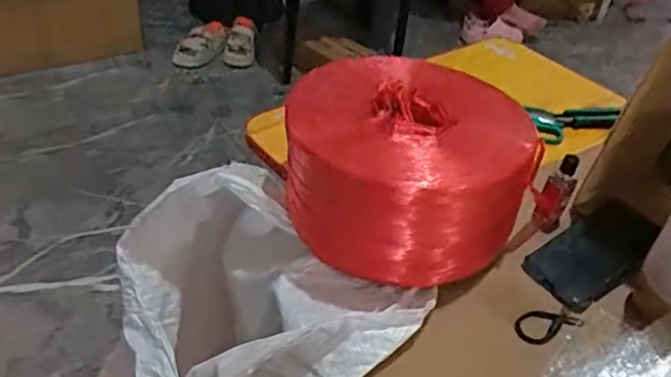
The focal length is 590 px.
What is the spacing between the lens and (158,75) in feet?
6.421

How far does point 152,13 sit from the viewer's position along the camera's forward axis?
7.322ft

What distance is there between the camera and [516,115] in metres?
0.641

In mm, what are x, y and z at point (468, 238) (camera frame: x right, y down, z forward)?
(130, 48, 571)

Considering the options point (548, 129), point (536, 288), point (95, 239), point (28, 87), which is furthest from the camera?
point (28, 87)

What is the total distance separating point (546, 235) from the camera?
0.682 m

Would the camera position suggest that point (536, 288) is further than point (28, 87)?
No

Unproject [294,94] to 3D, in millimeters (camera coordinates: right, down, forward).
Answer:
(-46, -105, 658)

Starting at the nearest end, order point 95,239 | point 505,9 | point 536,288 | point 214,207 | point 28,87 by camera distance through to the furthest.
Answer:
1. point 536,288
2. point 214,207
3. point 95,239
4. point 28,87
5. point 505,9

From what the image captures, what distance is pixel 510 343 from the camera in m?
0.563

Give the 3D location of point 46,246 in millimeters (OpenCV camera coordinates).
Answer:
(-710, 142, 1444)

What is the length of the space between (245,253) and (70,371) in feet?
2.376

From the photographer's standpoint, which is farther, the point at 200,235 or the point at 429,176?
the point at 200,235

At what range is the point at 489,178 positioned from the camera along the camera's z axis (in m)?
0.540

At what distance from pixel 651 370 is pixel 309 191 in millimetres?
342

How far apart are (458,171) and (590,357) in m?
0.211

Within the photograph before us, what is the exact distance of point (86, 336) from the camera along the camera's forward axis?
4.211 feet

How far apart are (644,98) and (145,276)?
57.2 centimetres

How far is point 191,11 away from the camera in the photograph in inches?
92.31

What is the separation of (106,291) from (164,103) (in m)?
0.652

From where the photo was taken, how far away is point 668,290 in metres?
0.550

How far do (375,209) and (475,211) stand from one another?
94mm

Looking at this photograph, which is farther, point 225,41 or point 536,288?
point 225,41
